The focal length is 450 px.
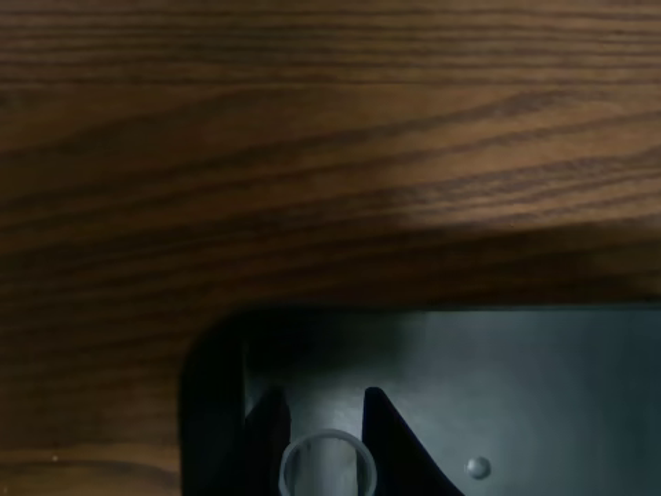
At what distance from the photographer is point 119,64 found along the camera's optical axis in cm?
15.1

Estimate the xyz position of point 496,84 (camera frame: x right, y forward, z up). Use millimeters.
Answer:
(59, 159, 58)

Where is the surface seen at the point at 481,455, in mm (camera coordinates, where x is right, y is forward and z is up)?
(53, 158, -73)

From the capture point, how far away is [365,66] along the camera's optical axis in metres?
0.16

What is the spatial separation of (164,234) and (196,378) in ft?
0.17

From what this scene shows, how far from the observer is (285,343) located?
0.500 ft

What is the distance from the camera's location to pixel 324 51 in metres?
0.16

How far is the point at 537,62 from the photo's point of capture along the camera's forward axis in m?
0.16

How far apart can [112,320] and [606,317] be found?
173 mm

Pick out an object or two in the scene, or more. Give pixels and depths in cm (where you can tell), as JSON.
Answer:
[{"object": "tray", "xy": [212, 400], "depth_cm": 15.2}, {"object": "test tube", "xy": [327, 466]}]

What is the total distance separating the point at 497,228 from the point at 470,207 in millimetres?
12

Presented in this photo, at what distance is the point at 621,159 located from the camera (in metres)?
0.16

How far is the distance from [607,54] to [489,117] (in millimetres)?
50

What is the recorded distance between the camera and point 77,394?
152 mm

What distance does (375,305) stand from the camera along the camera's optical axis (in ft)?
0.51
